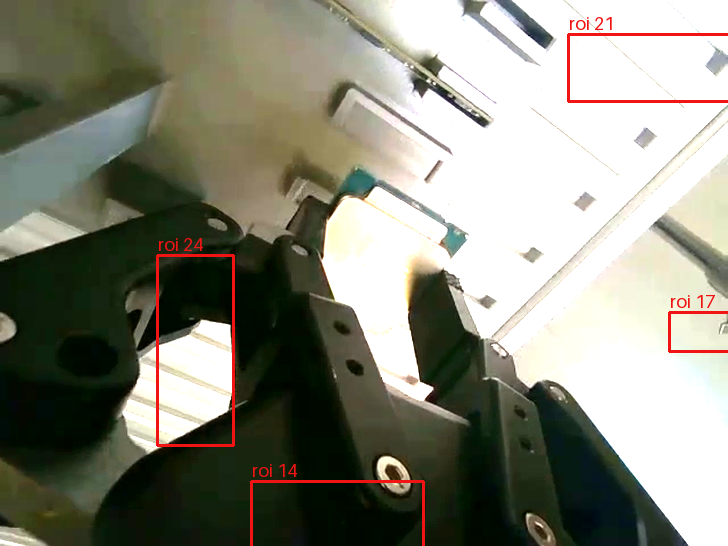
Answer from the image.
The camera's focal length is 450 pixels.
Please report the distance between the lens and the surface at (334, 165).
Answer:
221 mm
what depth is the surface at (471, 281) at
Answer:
269 mm
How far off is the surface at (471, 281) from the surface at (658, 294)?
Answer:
1318 mm
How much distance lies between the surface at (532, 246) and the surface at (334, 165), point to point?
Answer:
123 mm
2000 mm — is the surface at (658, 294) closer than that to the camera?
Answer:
Yes
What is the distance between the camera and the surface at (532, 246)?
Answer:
257 mm
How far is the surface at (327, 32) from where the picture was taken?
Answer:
191 mm
